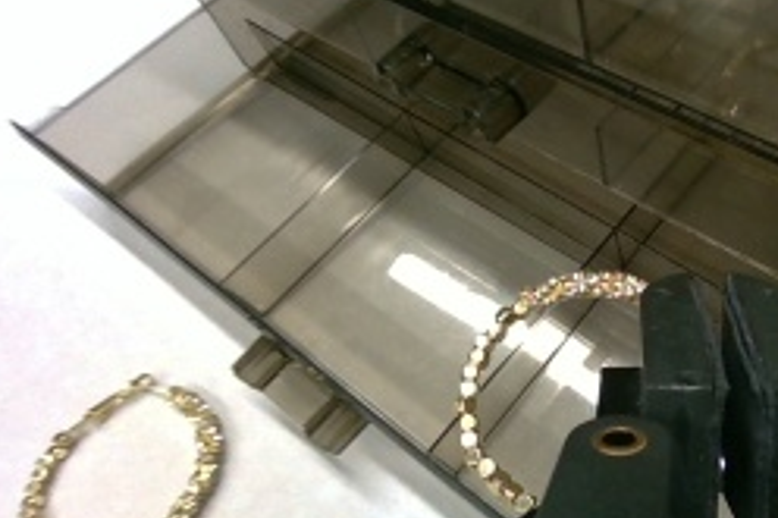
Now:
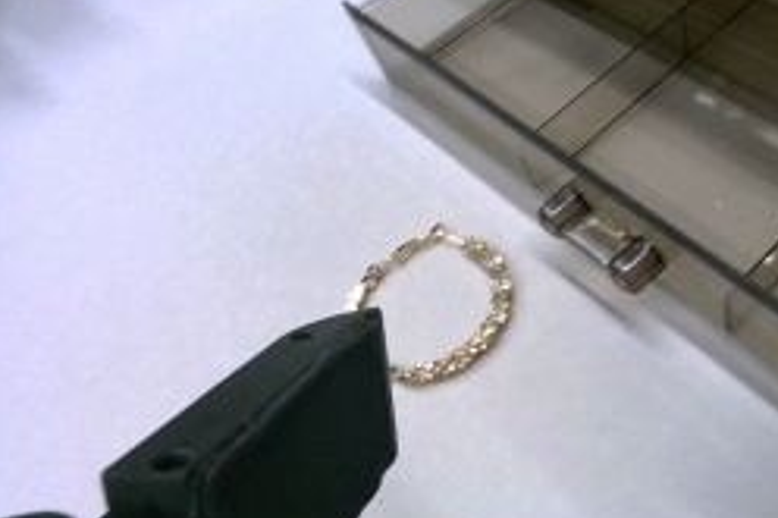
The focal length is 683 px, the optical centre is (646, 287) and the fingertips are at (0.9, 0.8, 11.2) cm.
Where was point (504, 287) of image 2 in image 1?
[211, 446]
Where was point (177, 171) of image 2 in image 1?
out of view
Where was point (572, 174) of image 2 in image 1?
[260, 332]
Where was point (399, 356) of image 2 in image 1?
out of view
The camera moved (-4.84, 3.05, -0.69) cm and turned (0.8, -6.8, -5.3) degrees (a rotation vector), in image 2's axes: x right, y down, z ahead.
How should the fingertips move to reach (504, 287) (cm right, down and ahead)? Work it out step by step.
In image 1: (211, 446)
Lens distortion: small
With the camera's turn undone = (211, 446) rotated by (-0.8, 6.8, 5.3) degrees = (304, 411)
Shift in x = 304 - 504 = -200 px
Pixels from centre = 304 - 646 = -342 px
Depth = (focal length × move right - pixels from centre × move ahead) / shift = (683 × (-4.84) - (-342) × (-0.69)) / (-200) = (-3305.72 - 235.98) / (-200) = -3541.7 / (-200) = 17.7 cm
Right of the camera = (x - centre x) × depth / focal length = (504 - 646) × 17.7 / 683 = -3.7 cm
Down from the camera = (y - centre y) × depth / focal length = (287 - 287) × 17.7 / 683 = 0.0 cm
From the fingertips = (right, down, depth) - fingertips = (-3.7, 0.0, 17.7) - (0.9, 0.8, 11.2) = (-4.6, -0.8, 6.5) cm
Would closing now pinch that exact spot? no
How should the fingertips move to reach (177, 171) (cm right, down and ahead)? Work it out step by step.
In image 1: out of view, so can't triangulate
Depth by eye ≈ 21.6 cm
Right of the camera ≈ -15.0 cm
Down from the camera ≈ -3.7 cm
From the fingertips = (right, down, depth) - fingertips = (-15.0, -3.7, 21.6) - (0.9, 0.8, 11.2) = (-15.9, -4.5, 10.4) cm
Would closing now pinch that exact spot? no
